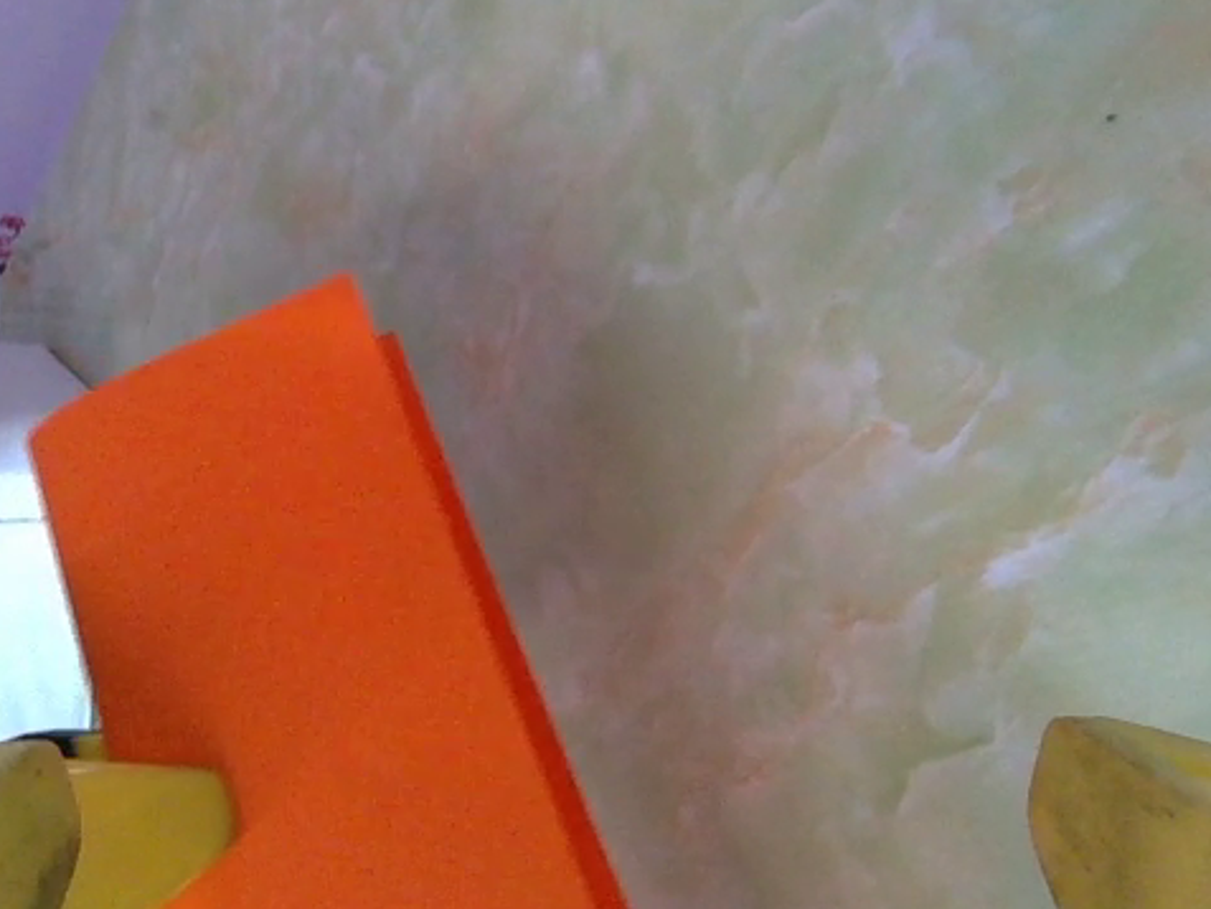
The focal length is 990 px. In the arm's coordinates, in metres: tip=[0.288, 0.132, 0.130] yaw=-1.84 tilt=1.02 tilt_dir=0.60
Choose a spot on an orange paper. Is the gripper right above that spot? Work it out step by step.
Orange paper: pixel (298, 630)
Going straight down, the gripper lands at: (1090, 660)
Error right in the image ≈ -0.111 m
Error up in the image ≈ 0.006 m
Image right, in the arm's axes = (cos(yaw), sin(yaw)) = (cos(-1.84), sin(-1.84)) = (-0.266, -0.964)
Image up, in the arm's axes = (-sin(yaw), cos(yaw)) = (0.964, -0.266)
Move = error right × image right + error up × image up = -0.111 × (-0.266, -0.964) + 0.006 × (0.964, -0.266) = (0.035, 0.105) m
New position = tip + move = (0.288, 0.132) + (0.035, 0.105) = (0.323, 0.237) m
Distance to move = √(0.035² + 0.105²) = 0.111 m
Lined up (within 0.02 m)? 0.111 ≥ 0.02, so no
